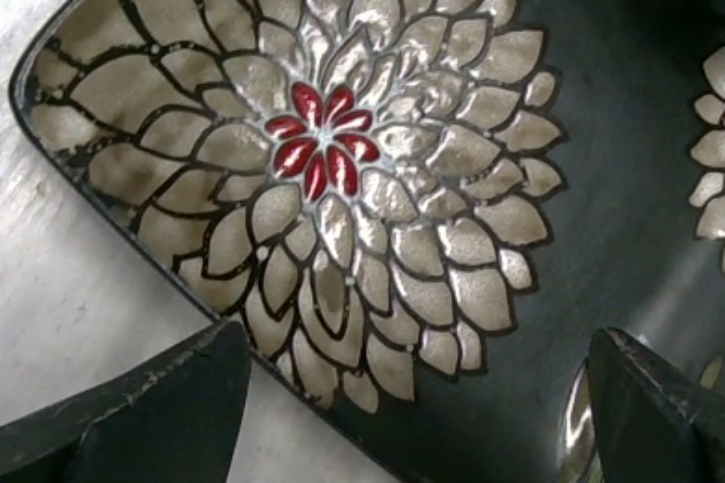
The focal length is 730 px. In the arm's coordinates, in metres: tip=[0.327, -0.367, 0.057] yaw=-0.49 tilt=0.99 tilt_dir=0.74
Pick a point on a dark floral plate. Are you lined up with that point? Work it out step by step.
Dark floral plate: pixel (400, 91)
Going straight down, the gripper lands at: (359, 332)
Gap right in the picture ≈ 0.013 m
Gap up in the picture ≈ 0.061 m
Picture right, in the arm's axes = (cos(yaw), sin(yaw)) = (cos(-0.49), sin(-0.49)) = (0.882, -0.471)
Picture up, in the arm's axes = (-sin(yaw), cos(yaw)) = (0.471, 0.882)
Move = gap right × picture right + gap up × picture up = 0.013 × (0.882, -0.471) + 0.061 × (0.471, 0.882) = (0.040, 0.048) m
Goal = tip + move = (0.327, -0.367) + (0.040, 0.048) = (0.367, -0.319) m
Length of the move = √(0.040² + 0.048²) = 0.062 m
Lined up (within 0.02 m)? 0.062 ≥ 0.02, so no
